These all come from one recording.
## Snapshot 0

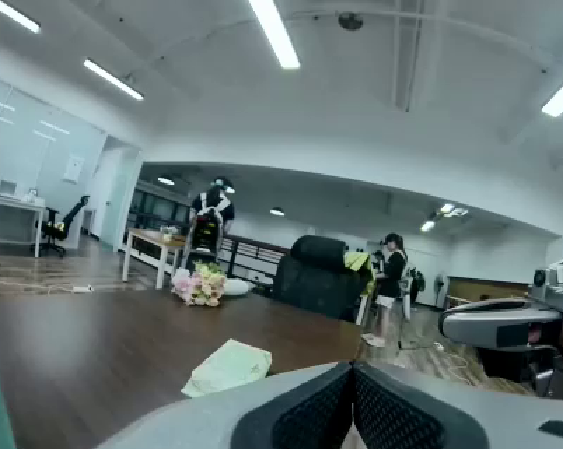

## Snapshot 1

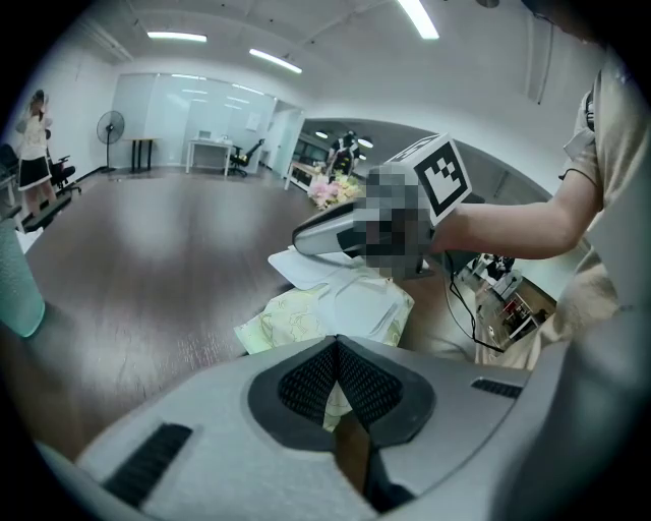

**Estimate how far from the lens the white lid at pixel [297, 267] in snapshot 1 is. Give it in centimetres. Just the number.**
16.2

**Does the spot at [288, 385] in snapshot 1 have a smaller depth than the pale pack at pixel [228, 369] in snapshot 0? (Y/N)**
Y

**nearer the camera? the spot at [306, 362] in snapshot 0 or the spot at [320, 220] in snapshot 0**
spot at [306, 362] in snapshot 0

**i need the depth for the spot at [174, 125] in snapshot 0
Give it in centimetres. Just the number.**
445.2

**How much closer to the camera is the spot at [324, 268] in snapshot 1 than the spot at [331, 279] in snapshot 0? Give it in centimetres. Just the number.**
93.7

